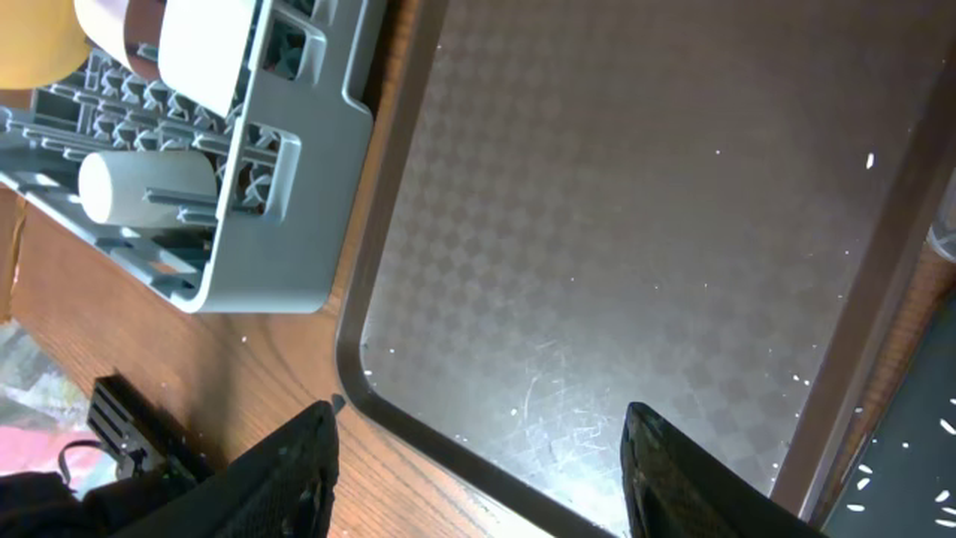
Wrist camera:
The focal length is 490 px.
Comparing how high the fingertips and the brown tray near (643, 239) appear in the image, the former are lower.
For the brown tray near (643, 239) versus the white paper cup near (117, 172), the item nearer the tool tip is the brown tray.
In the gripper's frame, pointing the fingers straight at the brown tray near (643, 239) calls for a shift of 9.1 cm right and 2.5 cm down.
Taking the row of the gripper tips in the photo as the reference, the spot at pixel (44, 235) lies above it.
